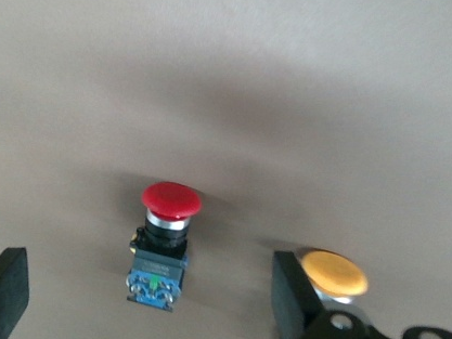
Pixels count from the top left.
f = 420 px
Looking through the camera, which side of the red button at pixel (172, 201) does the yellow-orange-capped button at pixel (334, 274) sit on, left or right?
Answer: Right
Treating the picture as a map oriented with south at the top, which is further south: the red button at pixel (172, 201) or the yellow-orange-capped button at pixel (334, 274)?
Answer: The red button
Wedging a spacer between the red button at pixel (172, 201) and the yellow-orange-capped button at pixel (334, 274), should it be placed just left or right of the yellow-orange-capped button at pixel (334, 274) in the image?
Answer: Left
